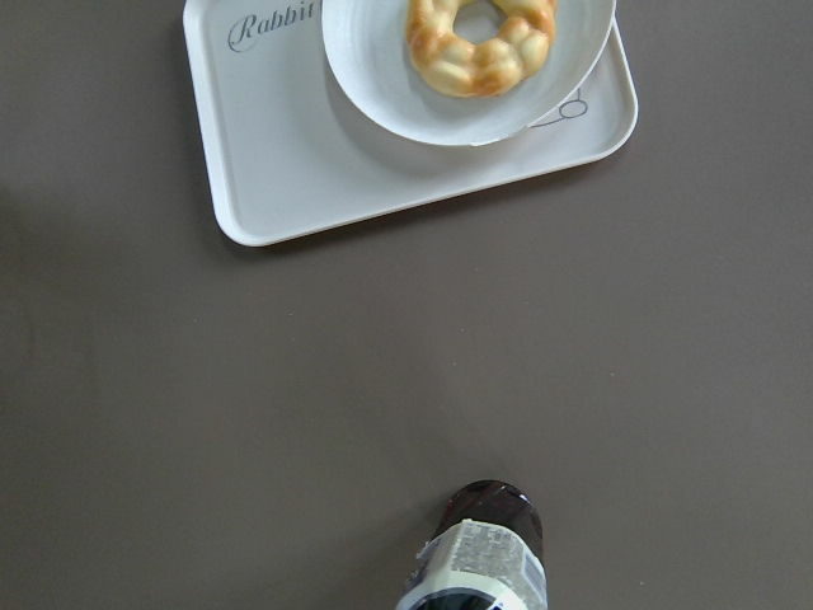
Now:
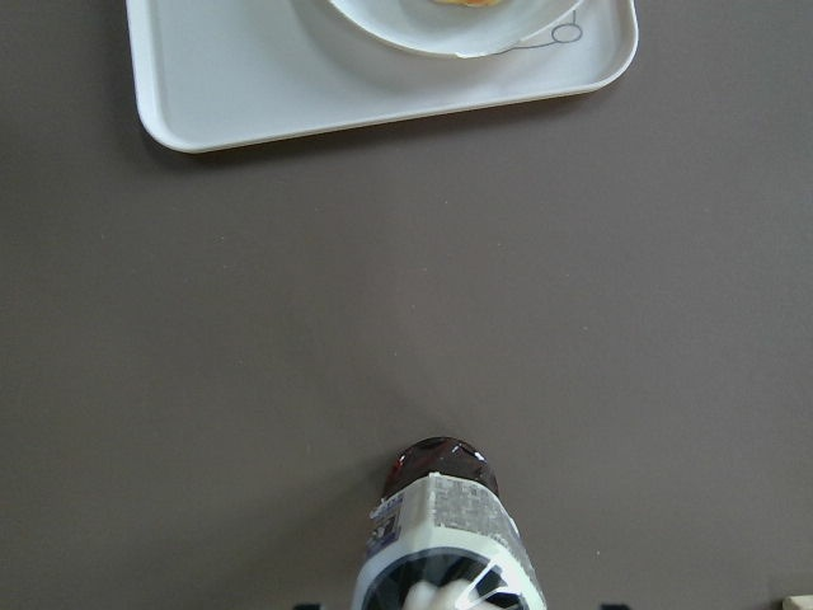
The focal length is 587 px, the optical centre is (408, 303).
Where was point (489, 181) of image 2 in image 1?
[513, 247]
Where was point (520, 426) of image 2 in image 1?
[558, 467]
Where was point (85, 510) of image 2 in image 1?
[194, 550]
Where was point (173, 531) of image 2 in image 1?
[265, 567]
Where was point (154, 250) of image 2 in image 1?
[235, 330]
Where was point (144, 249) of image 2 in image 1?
[227, 329]
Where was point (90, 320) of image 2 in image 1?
[189, 391]
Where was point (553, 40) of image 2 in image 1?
[561, 116]
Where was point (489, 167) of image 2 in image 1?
[512, 235]
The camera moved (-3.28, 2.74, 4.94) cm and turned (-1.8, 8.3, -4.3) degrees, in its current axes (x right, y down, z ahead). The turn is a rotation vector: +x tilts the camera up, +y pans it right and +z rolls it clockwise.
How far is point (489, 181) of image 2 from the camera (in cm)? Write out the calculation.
Match in image 1: (513, 247)
Lens distortion: small
Without the rotation = (513, 247) rotated by (1.8, -8.3, 4.3) degrees = (432, 234)
Disparity in x = 432 - 489 = -57 px
Pixels from centre = 432 - 408 = 24 px
Depth = (focal length · move right - pixels from centre · move ahead) / disparity = (587 · (-3.28) - 24 · 4.94) / (-57) = (-1925.36 - 118.56) / (-57) = -2043.92 / (-57) = 35.9 cm
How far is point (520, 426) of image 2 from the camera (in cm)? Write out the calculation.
Match in image 1: (558, 467)
Lens distortion: small
Without the rotation = (558, 467) rotated by (1.8, -8.3, 4.3) degrees = (458, 451)
Disparity in x = 458 - 520 = -62 px
Pixels from centre = 458 - 408 = 50 px
Depth = (focal length · move right - pixels from centre · move ahead) / disparity = (587 · (-3.28) - 50 · 4.94) / (-62) = (-1925.36 - 247) / (-62) = -2172.36 / (-62) = 35.0 cm
